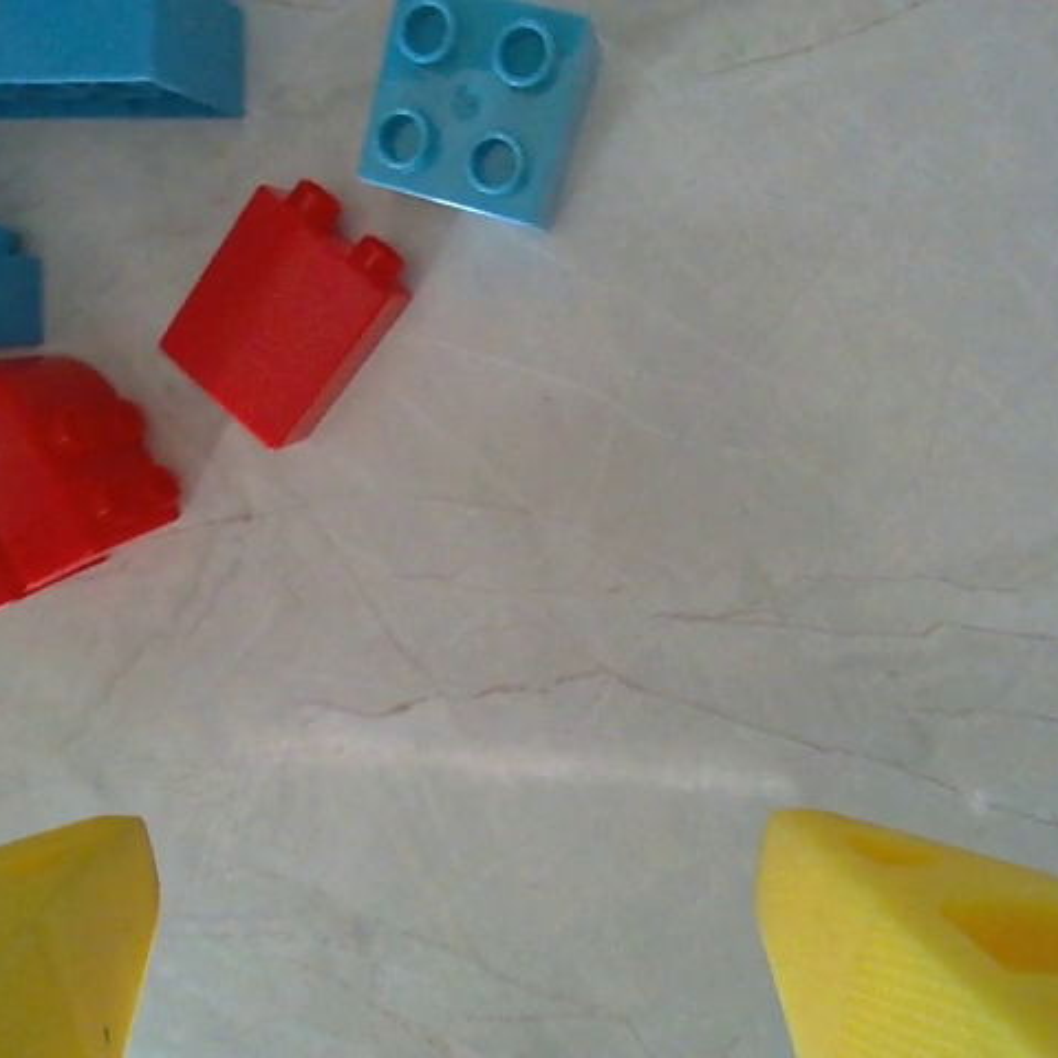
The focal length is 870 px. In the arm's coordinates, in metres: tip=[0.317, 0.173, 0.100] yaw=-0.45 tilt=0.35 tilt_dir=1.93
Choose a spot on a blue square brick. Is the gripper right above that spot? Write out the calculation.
Blue square brick: pixel (477, 104)
Spot straight below the gripper: (562, 612)
Gap right in the image: about -0.011 m
Gap up in the image: about 0.090 m
Image right, in the arm's axes = (cos(yaw), sin(yaw)) = (cos(-0.45), sin(-0.45)) = (0.900, -0.435)
Image up, in the arm's axes = (-sin(yaw), cos(yaw)) = (0.435, 0.900)
Move = gap right * image right + gap up * image up = -0.011 * (0.900, -0.435) + 0.090 * (0.435, 0.900) = (0.029, 0.086) m
Goal = tip + move = (0.317, 0.173) + (0.029, 0.086) = (0.346, 0.259) m
Length of the move = sqrt(0.029^2 + 0.086^2) = 0.091 m
Lined up (within 0.02 m)? 0.091 >= 0.02, so no
